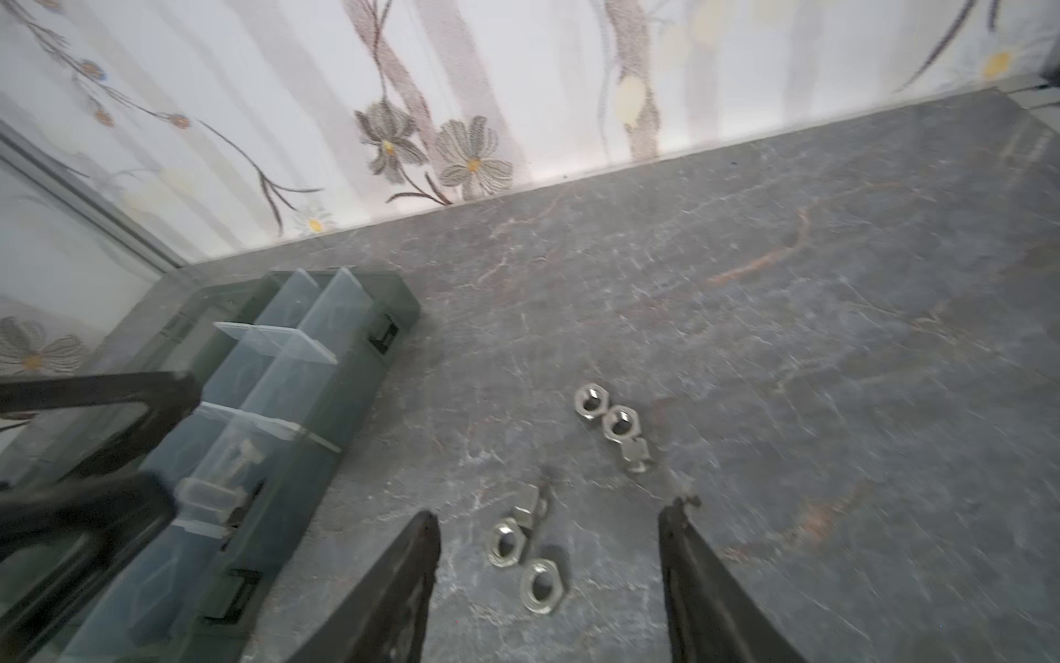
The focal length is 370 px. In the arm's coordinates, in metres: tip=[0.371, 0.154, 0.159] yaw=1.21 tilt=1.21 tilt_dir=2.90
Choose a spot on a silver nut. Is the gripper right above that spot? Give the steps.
Silver nut: at (542, 567)
Going straight down, the gripper lands at: (628, 611)
Gap right in the image ≈ -0.046 m
Gap up in the image ≈ 0.021 m
Image right, in the arm's axes = (cos(yaw), sin(yaw)) = (cos(1.21), sin(1.21)) = (0.353, 0.936)
Image up, in the arm's axes = (-sin(yaw), cos(yaw)) = (-0.936, 0.353)
Move = gap right · image right + gap up · image up = -0.046 · (0.353, 0.936) + 0.021 · (-0.936, 0.353) = (-0.036, -0.036) m
New position = tip + move = (0.371, 0.154) + (-0.036, -0.036) = (0.335, 0.118) m
Distance to move = √((-0.036)² + (-0.036)²) = 0.051 m
Lined up (within 0.02 m)? 0.051 ≥ 0.02, so no
